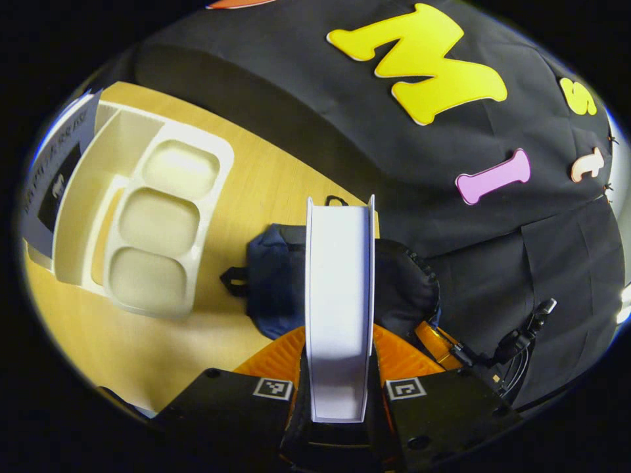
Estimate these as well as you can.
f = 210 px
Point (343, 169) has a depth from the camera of 59.2 centimetres.
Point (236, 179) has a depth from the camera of 42.3 centimetres.
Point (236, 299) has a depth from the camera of 35.8 centimetres.
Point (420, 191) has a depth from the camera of 59.0 centimetres.
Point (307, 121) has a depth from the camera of 42.5 centimetres.
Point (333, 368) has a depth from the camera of 10.4 centimetres.
